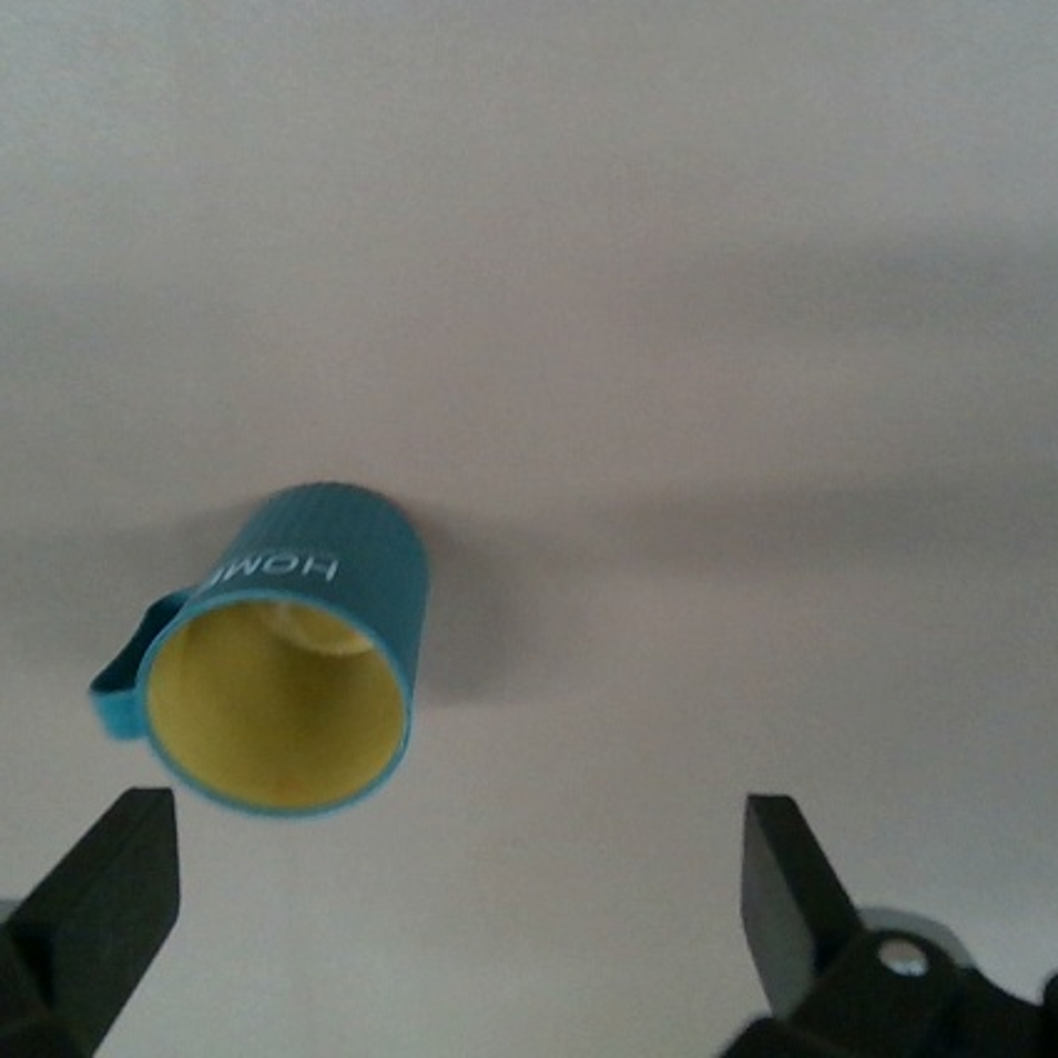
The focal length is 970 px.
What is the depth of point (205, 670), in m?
0.335
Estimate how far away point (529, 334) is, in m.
0.345
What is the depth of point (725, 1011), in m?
0.462
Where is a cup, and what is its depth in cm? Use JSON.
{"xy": [292, 648], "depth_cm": 38.8}
